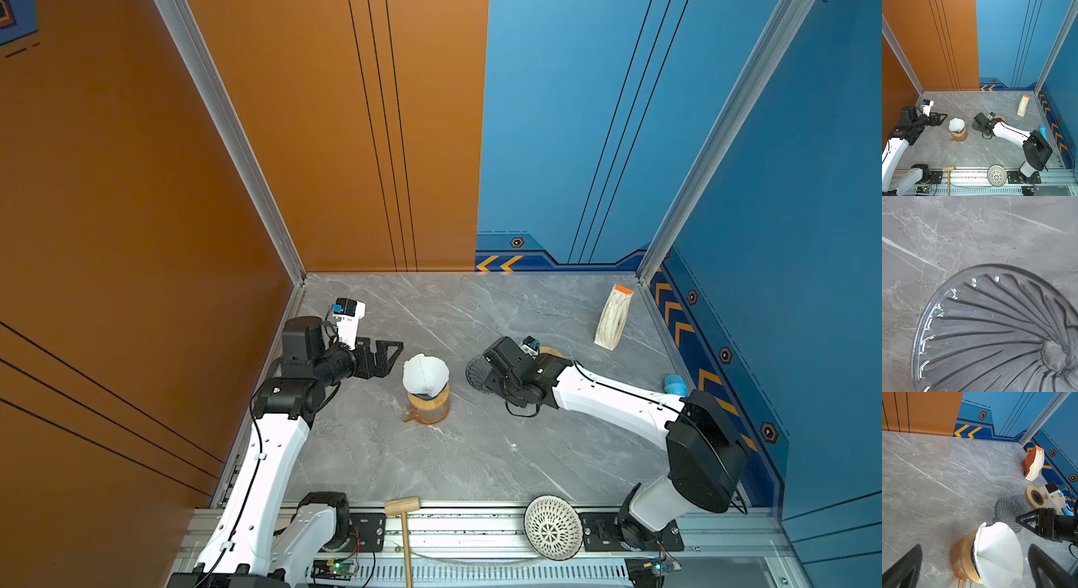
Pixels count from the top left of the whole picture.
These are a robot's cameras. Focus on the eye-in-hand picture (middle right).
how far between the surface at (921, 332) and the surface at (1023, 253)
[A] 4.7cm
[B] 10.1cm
B

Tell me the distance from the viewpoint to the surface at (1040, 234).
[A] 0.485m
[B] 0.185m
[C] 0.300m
B

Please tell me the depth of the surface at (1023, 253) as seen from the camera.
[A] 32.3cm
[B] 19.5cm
B

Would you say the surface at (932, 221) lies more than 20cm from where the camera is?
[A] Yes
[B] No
A

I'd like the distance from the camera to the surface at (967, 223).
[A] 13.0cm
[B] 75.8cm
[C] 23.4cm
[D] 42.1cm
C

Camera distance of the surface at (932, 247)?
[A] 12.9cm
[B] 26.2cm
B

